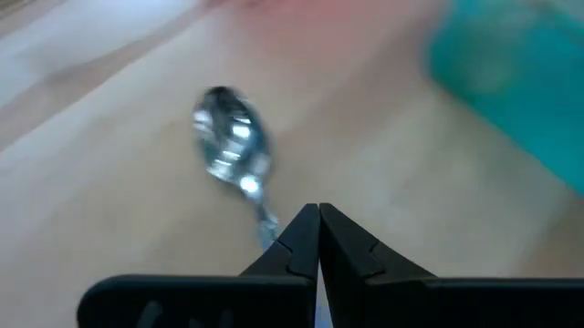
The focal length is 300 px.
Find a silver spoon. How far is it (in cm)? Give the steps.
Pixel: (228, 128)
Edges: (212, 174), (270, 157)
Span in pixels = sqrt((270 - 212)^2 + (174 - 157)^2) = 60 px
Physical span ≈ 3.0 cm
Depth = focal length * physical span / span in pixels = 300 * 3.0 / 60 = 15.0 cm
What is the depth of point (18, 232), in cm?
13.7
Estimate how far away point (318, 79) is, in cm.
16.9
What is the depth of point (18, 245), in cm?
13.5
